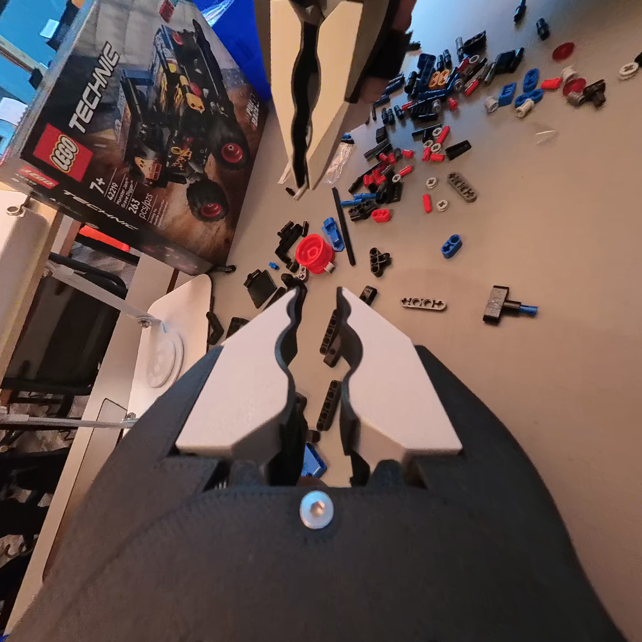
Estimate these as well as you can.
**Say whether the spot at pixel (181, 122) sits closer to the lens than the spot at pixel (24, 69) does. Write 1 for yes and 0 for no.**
1

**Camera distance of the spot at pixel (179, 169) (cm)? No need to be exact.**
29

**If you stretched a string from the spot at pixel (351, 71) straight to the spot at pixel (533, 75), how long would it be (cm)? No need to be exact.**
14

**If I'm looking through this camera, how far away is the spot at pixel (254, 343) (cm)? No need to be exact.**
10

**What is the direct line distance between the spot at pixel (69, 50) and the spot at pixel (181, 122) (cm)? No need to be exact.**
9

